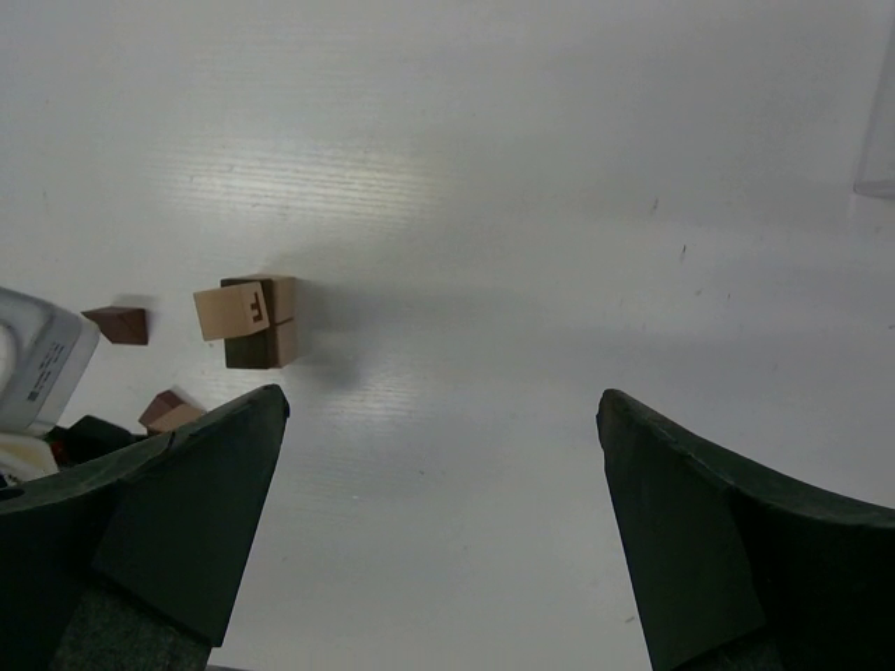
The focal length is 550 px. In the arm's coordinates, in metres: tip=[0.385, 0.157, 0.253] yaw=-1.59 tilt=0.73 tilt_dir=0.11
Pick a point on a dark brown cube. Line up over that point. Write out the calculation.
Dark brown cube: at (122, 325)
Spot straight below the gripper: (491, 306)
Offset right in the picture ≈ -0.265 m
Offset up in the picture ≈ -0.015 m
Picture right, in the arm's axes = (cos(yaw), sin(yaw)) = (cos(-1.59), sin(-1.59)) = (-0.019, -1.000)
Picture up, in the arm's axes = (-sin(yaw), cos(yaw)) = (1.000, -0.019)
Move = offset right · picture right + offset up · picture up = -0.265 · (-0.019, -1.000) + (-0.015) · (1.000, -0.019) = (-0.010, 0.265) m
Target = tip + move = (0.385, 0.157) + (-0.010, 0.265) = (0.375, 0.422) m
Distance to move = √((-0.010)² + 0.265²) = 0.265 m
Lined up before the move (within 0.02 m)? 0.265 ≥ 0.02, so no
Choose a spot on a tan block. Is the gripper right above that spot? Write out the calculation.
Tan block: at (231, 311)
Spot straight below the gripper: (491, 306)
Offset right in the picture ≈ -0.149 m
Offset up in the picture ≈ 0.003 m
Picture right, in the arm's axes = (cos(yaw), sin(yaw)) = (cos(-1.59), sin(-1.59)) = (-0.019, -1.000)
Picture up, in the arm's axes = (-sin(yaw), cos(yaw)) = (1.000, -0.019)
Move = offset right · picture right + offset up · picture up = -0.149 · (-0.019, -1.000) + 0.003 · (1.000, -0.019) = (0.006, 0.149) m
Target = tip + move = (0.385, 0.157) + (0.006, 0.149) = (0.391, 0.306) m
Distance to move = √(0.006² + 0.149²) = 0.149 m
Lined up (within 0.02 m)? 0.149 ≥ 0.02, so no
